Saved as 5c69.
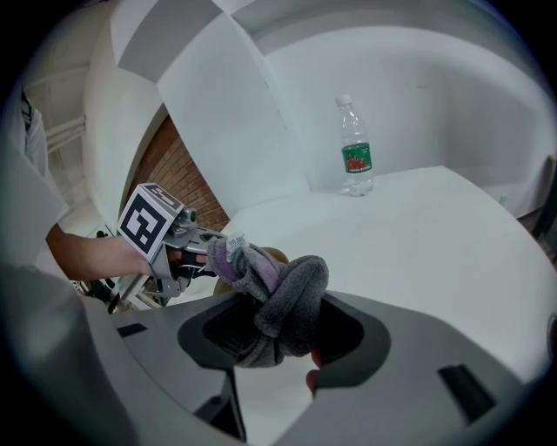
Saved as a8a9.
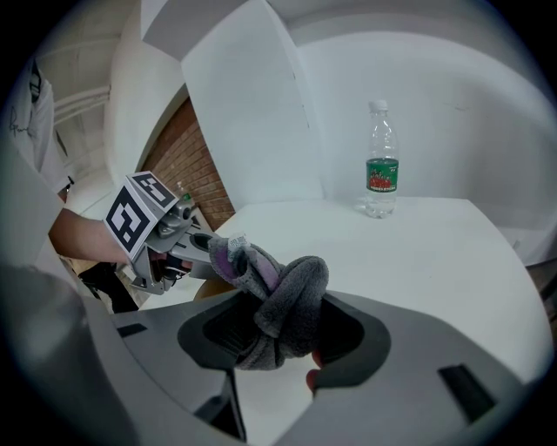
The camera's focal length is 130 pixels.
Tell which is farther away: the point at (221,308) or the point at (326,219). the point at (326,219)
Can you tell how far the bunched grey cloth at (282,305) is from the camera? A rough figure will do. 0.08 metres
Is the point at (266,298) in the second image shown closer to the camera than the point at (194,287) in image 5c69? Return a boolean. true
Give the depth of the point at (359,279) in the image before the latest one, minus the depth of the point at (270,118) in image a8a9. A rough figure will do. -0.16 metres
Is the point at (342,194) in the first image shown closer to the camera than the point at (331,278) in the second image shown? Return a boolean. false
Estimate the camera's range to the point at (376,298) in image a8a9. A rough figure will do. 0.13 metres
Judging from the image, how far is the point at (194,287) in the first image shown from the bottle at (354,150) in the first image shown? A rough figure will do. 0.48 metres
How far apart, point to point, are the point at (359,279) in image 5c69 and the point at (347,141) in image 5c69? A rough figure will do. 0.26 metres
